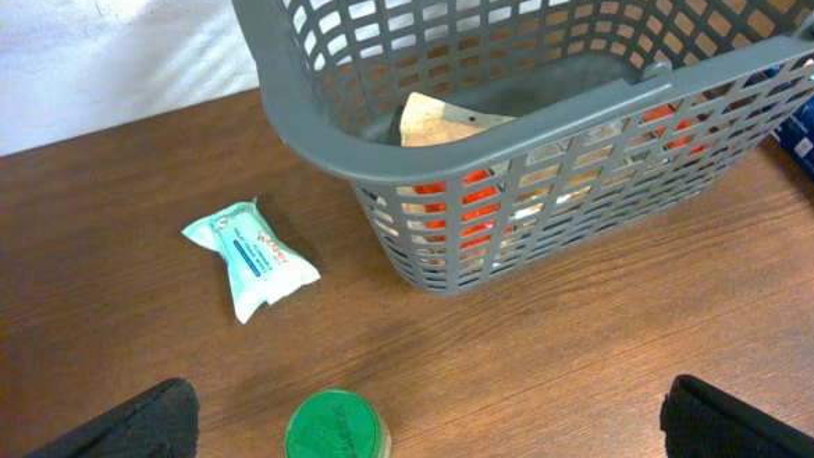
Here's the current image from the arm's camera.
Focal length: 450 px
- As the camera sees it, are both 'the gripper isn't right of the green-lidded jar' and 'the green-lidded jar isn't left of the gripper' true?
- no
- If the two vertical halves of the frame changed places, would the part of the basket seen at (647, 81) be found to the right of the centre line?
- no
